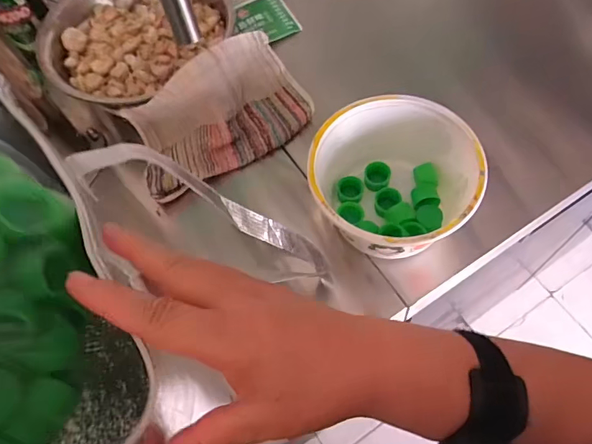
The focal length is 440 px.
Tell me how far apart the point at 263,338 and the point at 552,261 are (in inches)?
60.63

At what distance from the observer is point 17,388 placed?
24.9cm

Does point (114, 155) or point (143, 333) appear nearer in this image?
point (143, 333)

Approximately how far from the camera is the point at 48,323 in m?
0.26

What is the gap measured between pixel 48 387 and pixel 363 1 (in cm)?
80.6

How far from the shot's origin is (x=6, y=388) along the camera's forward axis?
0.806 ft

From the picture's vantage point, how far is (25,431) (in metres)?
0.25

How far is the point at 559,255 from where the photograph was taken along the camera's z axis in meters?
1.45

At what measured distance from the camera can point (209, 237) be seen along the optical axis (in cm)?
59.3

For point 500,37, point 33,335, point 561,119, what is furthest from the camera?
point 500,37

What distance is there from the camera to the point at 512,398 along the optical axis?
0.816ft

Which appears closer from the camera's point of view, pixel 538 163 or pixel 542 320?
pixel 538 163

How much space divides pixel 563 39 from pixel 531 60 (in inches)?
4.06

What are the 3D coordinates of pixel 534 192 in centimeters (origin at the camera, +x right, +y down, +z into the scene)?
(64.2, -7.9, 114.7)

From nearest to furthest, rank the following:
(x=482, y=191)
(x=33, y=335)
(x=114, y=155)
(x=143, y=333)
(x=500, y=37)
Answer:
(x=143, y=333) < (x=33, y=335) < (x=114, y=155) < (x=482, y=191) < (x=500, y=37)

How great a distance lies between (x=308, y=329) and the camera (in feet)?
0.76

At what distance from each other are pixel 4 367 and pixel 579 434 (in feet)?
1.08

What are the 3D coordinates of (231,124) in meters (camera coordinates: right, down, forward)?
(-0.082, -0.124, 0.584)

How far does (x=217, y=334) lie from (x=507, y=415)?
6.95 inches

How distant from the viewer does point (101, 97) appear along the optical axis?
585mm

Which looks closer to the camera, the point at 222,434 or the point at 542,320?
the point at 222,434

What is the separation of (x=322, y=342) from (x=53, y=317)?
153mm

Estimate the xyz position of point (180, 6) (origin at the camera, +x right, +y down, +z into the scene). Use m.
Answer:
(-0.046, -0.086, 0.186)
